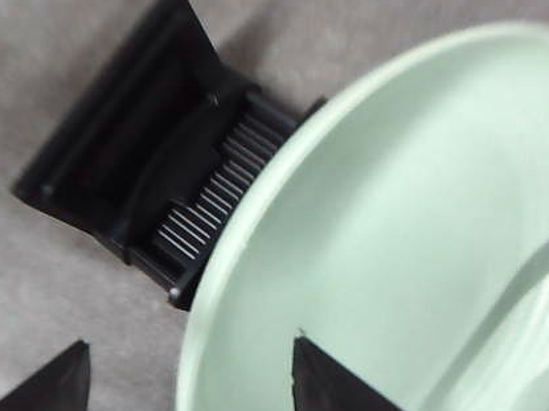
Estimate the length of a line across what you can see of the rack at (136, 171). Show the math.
Actual span: about 11.0 cm
Edge pixels: (102, 244), (227, 65)
Span in the image = sqrt((227 - 102)^2 + (244 - 65)^2) = 218 px
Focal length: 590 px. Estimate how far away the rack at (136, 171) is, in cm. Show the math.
Distance = focal length * actual span / span in the image = 590 * 11.0 / 218 = 29.8 cm
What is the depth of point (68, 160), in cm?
25.6
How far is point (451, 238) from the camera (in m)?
0.224
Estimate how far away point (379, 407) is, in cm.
9.0
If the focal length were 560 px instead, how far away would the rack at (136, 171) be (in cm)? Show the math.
Distance = focal length * actual span / span in the image = 560 * 11.0 / 218 = 28.3 cm
